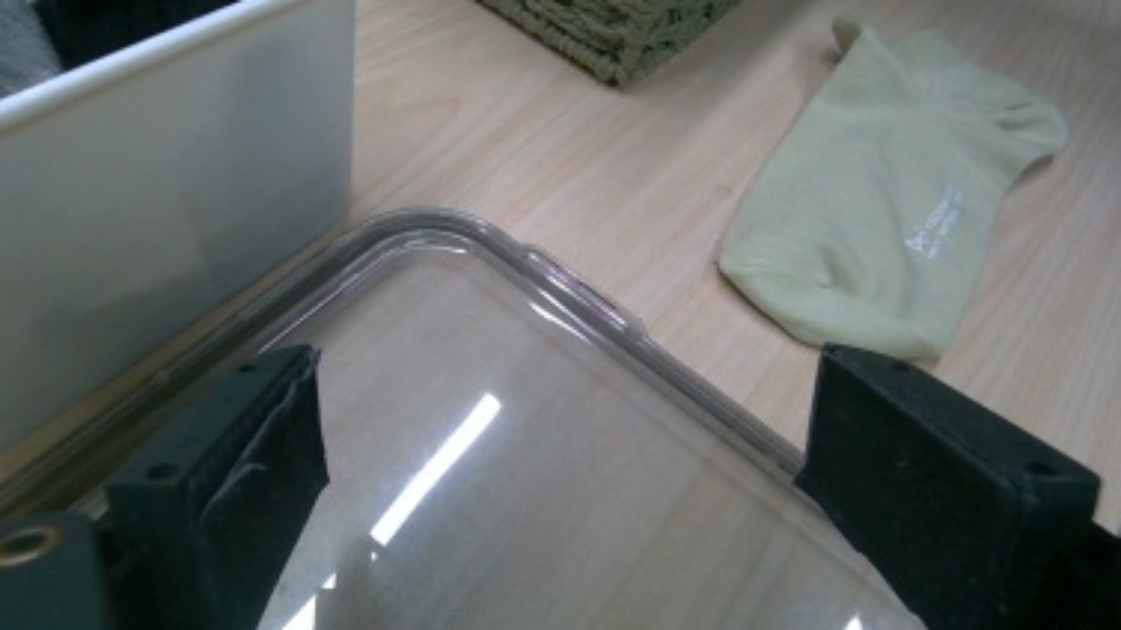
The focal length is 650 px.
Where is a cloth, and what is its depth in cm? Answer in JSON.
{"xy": [857, 236], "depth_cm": 20.7}
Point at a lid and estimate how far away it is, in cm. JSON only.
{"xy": [566, 542], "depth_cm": 14.5}
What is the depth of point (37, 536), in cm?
6.1
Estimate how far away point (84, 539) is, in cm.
6.0
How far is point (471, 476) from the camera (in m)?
0.149
